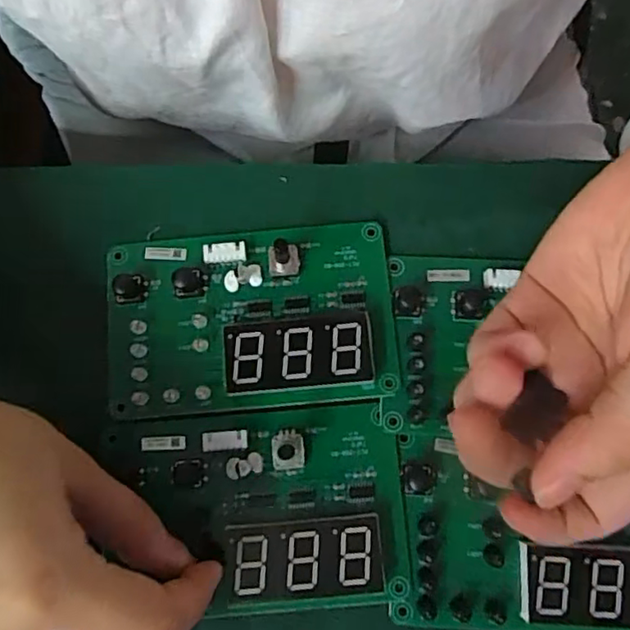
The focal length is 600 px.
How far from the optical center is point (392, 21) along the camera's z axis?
21.1cm

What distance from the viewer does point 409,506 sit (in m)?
0.245

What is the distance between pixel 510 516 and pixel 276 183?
169mm

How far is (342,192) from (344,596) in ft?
0.551

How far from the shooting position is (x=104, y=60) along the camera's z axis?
9.50 inches

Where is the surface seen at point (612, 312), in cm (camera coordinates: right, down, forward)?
(9.3, -0.1, 19.0)

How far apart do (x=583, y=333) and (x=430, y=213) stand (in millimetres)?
98

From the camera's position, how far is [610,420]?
0.536 ft

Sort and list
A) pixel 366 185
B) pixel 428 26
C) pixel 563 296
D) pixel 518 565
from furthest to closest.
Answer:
pixel 366 185 → pixel 518 565 → pixel 428 26 → pixel 563 296

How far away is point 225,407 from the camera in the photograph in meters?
0.250

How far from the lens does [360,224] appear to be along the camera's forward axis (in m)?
0.265

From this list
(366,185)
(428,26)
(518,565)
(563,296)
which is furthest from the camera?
(366,185)

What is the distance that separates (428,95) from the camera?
25.8 cm

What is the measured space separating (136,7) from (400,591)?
240 mm

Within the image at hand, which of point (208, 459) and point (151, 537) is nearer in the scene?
point (151, 537)

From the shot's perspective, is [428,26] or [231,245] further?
[231,245]

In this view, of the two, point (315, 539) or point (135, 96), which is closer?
point (315, 539)

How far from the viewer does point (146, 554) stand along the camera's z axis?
221 millimetres

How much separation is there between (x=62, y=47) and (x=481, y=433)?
0.215 m

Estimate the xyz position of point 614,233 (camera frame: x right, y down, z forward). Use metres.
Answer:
(0.091, -0.025, 0.184)

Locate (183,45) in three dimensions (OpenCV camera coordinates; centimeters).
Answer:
(-5.0, -10.3, 22.7)

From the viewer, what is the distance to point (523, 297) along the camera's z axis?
0.660 feet

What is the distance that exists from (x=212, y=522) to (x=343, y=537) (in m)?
0.053
